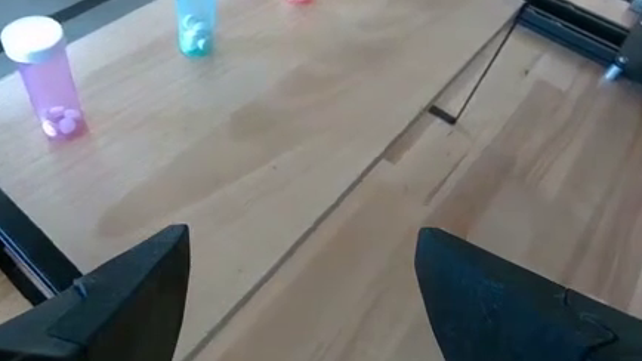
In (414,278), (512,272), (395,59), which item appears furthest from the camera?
(414,278)

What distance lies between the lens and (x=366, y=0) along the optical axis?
36.8 centimetres

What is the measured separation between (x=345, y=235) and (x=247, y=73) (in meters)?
0.176

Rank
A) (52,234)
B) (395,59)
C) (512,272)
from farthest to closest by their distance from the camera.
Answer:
(395,59), (52,234), (512,272)

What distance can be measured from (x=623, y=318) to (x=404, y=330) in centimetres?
31.7

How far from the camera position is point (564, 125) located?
1.810 feet

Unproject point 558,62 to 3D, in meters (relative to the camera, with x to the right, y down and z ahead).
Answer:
(0.291, -0.146, 0.620)

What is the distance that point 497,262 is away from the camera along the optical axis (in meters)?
0.090

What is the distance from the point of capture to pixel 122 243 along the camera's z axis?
216mm

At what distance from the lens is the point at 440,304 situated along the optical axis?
0.099 m

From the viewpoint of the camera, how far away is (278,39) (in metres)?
0.323

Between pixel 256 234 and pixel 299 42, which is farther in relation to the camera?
pixel 299 42

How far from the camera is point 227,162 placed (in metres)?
0.254

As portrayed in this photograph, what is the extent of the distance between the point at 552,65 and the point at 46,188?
1.934 ft

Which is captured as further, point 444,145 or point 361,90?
point 444,145

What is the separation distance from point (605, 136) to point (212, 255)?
0.494m

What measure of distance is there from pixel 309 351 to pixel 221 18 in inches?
9.68

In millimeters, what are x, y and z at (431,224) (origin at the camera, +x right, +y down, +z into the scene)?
(96, 38, 439)

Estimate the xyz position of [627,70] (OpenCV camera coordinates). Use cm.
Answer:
(36.4, -13.2, 60.7)

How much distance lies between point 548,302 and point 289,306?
0.308 m

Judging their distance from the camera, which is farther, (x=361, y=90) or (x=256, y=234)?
(x=361, y=90)

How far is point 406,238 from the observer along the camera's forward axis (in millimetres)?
423

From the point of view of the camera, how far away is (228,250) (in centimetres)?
22.4
